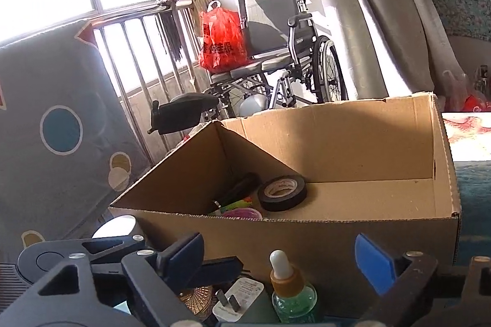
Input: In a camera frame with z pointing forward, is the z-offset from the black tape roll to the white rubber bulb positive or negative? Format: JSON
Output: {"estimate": "negative"}
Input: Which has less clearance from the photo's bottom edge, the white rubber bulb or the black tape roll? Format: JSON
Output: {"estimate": "the white rubber bulb"}
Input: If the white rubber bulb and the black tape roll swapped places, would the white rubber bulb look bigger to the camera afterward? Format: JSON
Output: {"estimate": "no"}
